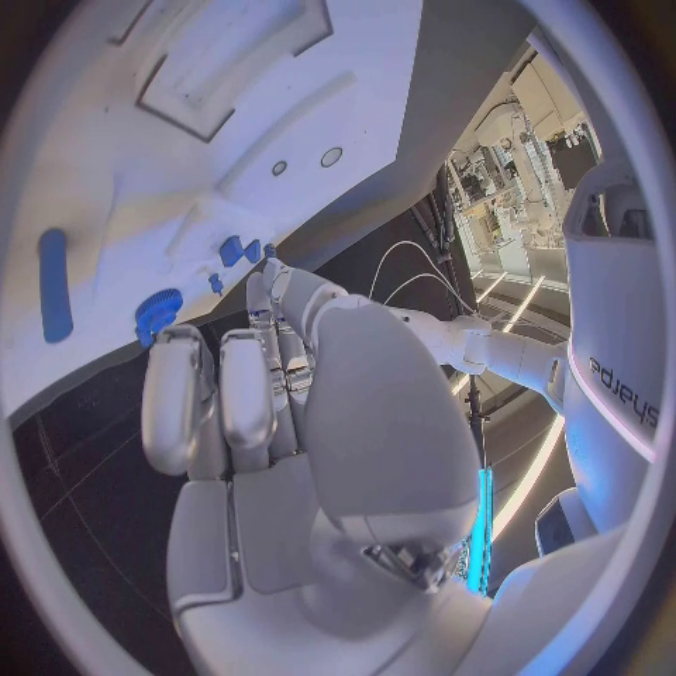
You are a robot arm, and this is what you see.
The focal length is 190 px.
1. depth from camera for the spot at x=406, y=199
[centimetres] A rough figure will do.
about 44cm
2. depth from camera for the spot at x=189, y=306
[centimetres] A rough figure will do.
about 25cm
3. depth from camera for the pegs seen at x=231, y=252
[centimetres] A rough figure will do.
about 17cm
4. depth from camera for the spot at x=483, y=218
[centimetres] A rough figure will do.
about 233cm
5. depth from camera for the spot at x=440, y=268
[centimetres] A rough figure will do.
about 62cm
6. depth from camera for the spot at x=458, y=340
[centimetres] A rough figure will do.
about 36cm
